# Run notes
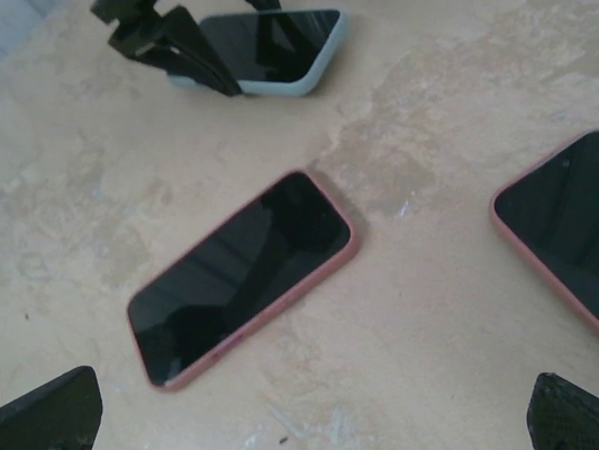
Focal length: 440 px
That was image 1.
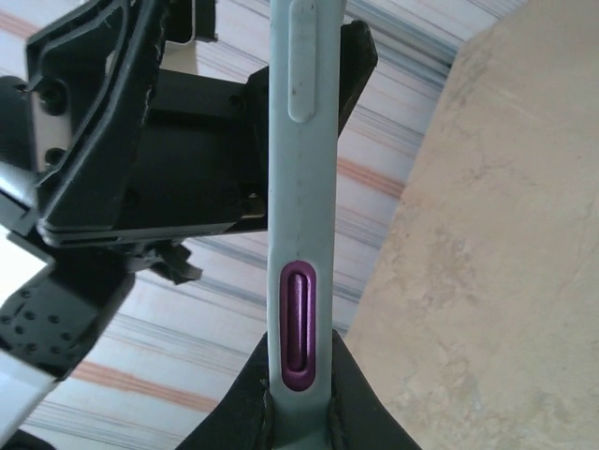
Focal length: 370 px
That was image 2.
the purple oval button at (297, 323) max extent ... 24 mm
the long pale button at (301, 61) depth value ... 59 mm
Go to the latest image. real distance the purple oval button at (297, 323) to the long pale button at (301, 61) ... 45 mm
